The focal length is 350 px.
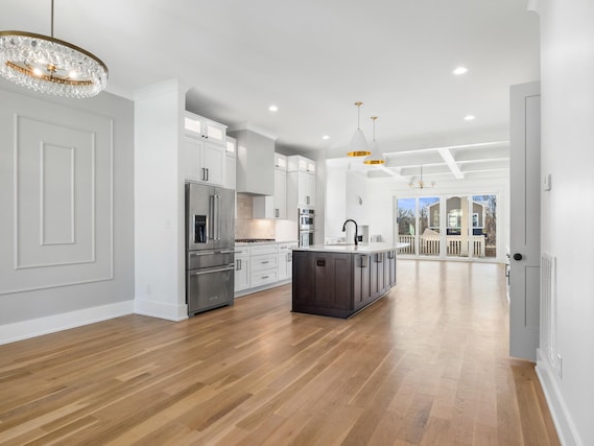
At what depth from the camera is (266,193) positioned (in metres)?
6.75

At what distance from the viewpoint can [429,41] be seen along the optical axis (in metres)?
3.45

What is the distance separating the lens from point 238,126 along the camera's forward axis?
6.22 m

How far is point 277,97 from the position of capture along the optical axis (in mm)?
4989

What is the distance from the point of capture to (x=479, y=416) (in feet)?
7.14

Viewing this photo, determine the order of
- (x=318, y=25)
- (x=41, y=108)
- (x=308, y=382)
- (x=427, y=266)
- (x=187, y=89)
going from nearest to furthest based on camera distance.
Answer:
1. (x=308, y=382)
2. (x=318, y=25)
3. (x=41, y=108)
4. (x=187, y=89)
5. (x=427, y=266)

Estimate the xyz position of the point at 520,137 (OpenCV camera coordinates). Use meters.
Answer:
(1.93, -0.74, 3.06)

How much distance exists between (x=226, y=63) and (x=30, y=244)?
2866 mm

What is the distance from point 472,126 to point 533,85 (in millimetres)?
3619

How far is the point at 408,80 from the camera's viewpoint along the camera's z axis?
4401 millimetres

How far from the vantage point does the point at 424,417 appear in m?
2.17

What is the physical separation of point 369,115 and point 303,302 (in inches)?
125

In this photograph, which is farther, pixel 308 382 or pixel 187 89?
pixel 187 89

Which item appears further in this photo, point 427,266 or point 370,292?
point 427,266

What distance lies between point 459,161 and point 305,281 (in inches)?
225

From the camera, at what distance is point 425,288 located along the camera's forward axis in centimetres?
658

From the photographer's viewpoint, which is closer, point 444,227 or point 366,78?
point 366,78

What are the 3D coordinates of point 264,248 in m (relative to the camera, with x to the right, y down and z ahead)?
(-0.58, 0.45, 6.40)

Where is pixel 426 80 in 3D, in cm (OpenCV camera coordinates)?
(161, -176, 441)

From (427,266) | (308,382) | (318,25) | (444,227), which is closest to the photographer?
(308,382)

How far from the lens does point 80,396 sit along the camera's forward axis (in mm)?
2457

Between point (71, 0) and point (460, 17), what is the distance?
3216mm

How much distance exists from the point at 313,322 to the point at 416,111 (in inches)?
142
